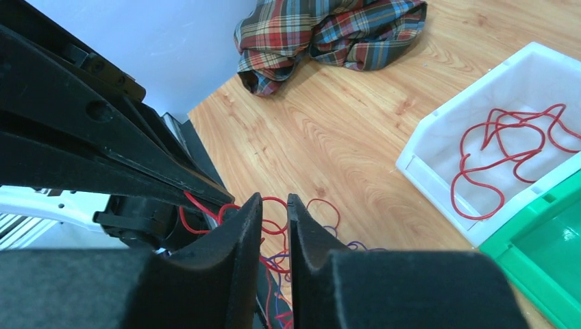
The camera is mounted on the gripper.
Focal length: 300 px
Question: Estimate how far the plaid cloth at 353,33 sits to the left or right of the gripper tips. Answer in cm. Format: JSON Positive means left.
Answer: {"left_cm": -10.7}

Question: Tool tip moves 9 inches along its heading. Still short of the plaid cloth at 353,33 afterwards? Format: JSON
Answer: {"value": true}

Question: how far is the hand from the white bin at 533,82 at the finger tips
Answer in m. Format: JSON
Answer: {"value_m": 0.338}

